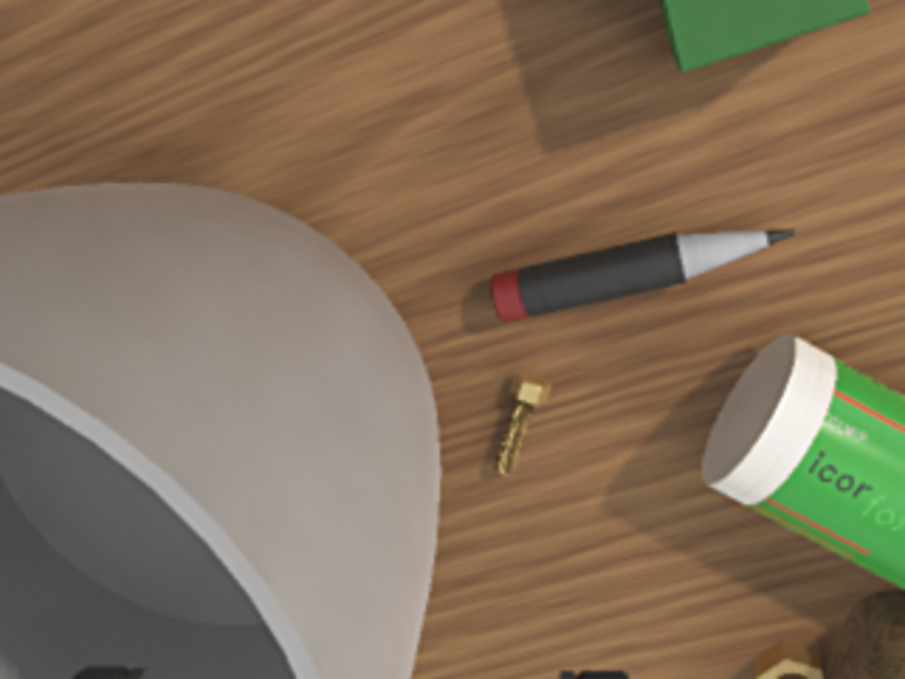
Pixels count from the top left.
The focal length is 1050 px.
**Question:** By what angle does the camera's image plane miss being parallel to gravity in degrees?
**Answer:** 69 deg.

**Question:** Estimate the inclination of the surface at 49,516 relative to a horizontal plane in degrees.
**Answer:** 1 deg.

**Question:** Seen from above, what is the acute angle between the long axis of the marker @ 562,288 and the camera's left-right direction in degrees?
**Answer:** 16 deg.

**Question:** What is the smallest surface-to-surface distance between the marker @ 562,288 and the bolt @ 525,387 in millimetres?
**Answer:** 22 millimeters.

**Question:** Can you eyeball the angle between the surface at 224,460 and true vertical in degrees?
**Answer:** 0 deg.

